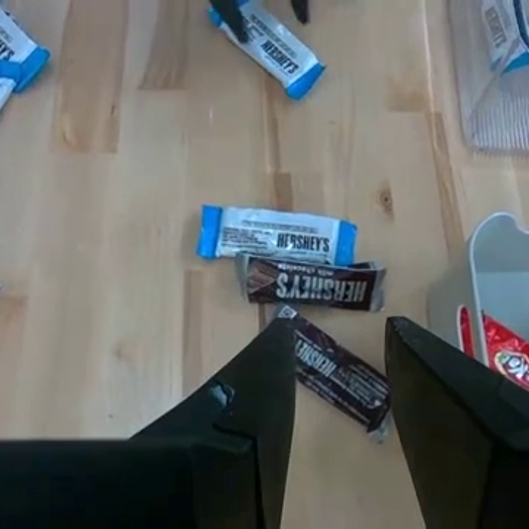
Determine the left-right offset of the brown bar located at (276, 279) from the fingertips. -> Left 2.7 cm.
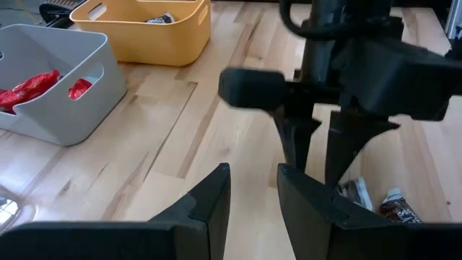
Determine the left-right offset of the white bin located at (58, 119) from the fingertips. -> Left 20.6 cm.
